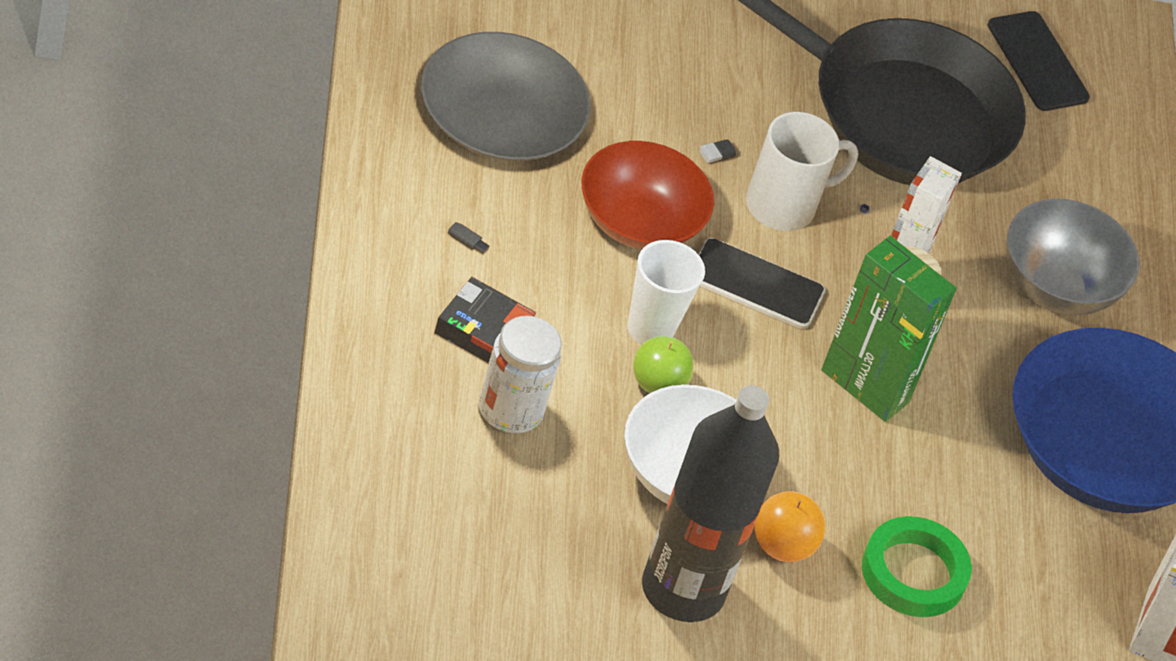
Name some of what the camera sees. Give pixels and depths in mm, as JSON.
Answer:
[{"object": "pan", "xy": [911, 94], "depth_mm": 4690}]

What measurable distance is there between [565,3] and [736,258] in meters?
0.403

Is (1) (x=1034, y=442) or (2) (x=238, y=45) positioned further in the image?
(2) (x=238, y=45)

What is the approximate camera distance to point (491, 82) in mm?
4571

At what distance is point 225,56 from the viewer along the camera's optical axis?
5.751 m

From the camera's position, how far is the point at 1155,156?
4710 millimetres

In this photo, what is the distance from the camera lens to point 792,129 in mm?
4508

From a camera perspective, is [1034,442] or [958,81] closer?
[1034,442]

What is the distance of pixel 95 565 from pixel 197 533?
0.142 meters

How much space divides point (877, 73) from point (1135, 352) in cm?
46.8

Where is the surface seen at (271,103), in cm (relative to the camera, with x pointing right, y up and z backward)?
(-43.7, 31.4, -571.3)

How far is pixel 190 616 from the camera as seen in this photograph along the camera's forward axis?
5.141m

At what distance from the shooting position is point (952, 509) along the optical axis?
432.1 centimetres

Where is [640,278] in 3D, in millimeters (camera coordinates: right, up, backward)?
(55, 54, -4307)

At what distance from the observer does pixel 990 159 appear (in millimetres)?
4632

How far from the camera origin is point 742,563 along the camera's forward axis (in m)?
4.220

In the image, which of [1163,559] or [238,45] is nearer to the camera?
[1163,559]

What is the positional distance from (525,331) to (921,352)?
425 millimetres
